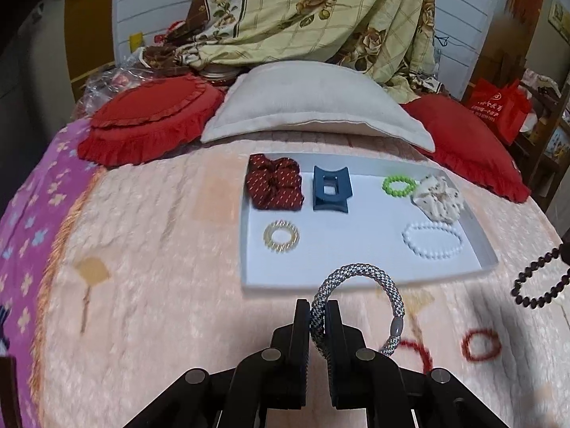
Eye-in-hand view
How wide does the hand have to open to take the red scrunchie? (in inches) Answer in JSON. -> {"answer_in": 2.8}
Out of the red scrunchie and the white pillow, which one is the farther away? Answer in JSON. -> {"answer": "white pillow"}
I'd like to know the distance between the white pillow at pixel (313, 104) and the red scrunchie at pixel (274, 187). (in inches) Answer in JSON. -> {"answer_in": 7.2}
